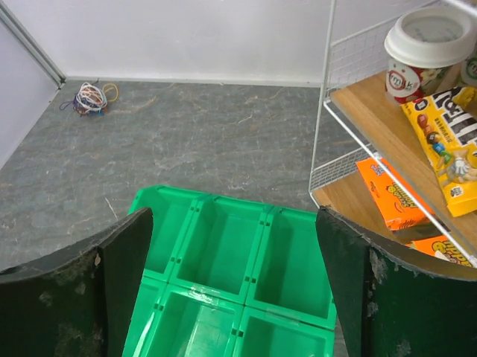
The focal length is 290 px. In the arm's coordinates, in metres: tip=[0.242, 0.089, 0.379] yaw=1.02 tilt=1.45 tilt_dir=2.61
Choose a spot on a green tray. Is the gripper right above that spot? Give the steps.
Green tray: pixel (291, 288)
Going straight down, the gripper lands at: (275, 306)
Error right in the picture: about 0.023 m
Error up in the picture: about 0.039 m
Picture right, in the arm's axes = (cos(yaw), sin(yaw)) = (cos(1.02), sin(1.02)) = (0.523, 0.852)
Picture up, in the arm's axes = (-sin(yaw), cos(yaw)) = (-0.852, 0.523)
Move = error right * picture right + error up * picture up = 0.023 * (0.523, 0.852) + 0.039 * (-0.852, 0.523) = (-0.021, 0.040) m
Target = tip + move = (0.242, 0.089) + (-0.021, 0.040) = (0.221, 0.129) m
Distance to move = sqrt((-0.021)^2 + 0.040^2) = 0.045 m
Lined up (within 0.02 m)? 0.045 >= 0.02, so no
